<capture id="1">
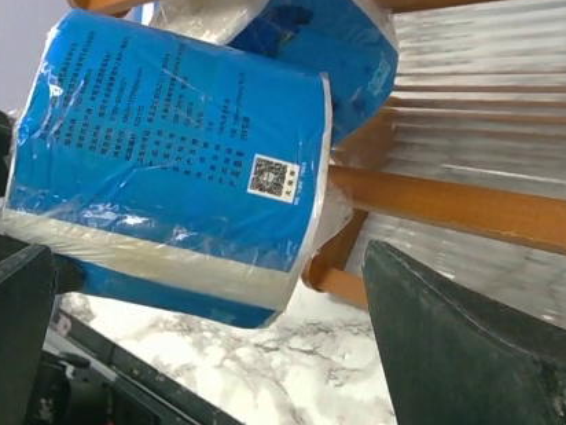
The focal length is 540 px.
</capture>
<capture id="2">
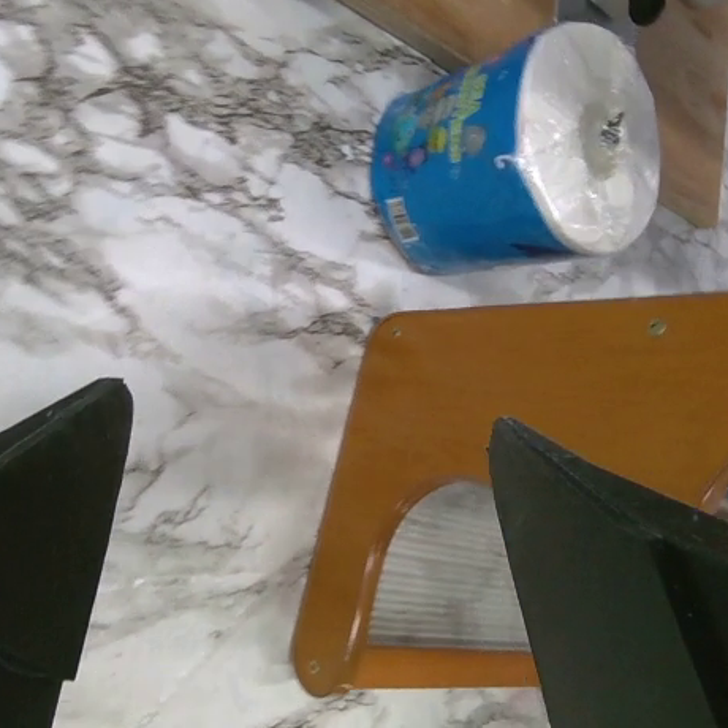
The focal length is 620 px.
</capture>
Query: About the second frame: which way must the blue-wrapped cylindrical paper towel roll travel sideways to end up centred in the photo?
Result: left
